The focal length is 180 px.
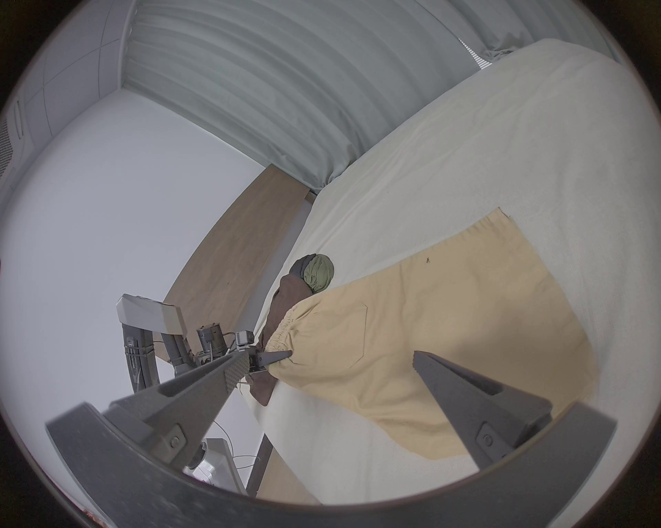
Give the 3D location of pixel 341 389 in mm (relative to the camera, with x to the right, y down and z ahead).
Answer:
(18, 186, 233)

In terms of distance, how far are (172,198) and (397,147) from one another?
129.2 cm

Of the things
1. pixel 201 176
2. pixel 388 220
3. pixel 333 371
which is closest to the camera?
pixel 333 371

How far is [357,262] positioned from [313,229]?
1.784 ft

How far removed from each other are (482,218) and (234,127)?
1.60 metres

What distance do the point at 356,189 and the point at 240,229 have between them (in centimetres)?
73.2

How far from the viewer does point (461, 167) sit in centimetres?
30.3

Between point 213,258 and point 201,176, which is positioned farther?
point 201,176

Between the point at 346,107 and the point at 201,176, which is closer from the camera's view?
the point at 346,107

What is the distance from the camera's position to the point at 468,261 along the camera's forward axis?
0.670 ft

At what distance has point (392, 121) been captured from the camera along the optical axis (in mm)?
860

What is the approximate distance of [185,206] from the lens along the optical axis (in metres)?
0.89

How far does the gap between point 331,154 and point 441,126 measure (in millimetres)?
841

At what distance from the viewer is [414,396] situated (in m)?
0.16

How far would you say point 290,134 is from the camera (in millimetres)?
1084

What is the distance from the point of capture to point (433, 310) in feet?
0.69

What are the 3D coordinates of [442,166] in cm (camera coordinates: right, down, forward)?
(27.7, -24.1, 35.7)

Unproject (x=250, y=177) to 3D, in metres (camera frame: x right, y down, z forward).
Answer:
(-0.609, -0.668, 1.222)

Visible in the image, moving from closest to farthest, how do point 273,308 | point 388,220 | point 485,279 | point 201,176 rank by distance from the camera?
point 485,279, point 388,220, point 273,308, point 201,176

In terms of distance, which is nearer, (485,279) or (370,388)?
(485,279)

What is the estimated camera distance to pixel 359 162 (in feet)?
3.37

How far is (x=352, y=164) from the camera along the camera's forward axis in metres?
1.15

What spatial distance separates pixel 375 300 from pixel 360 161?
101.1 cm
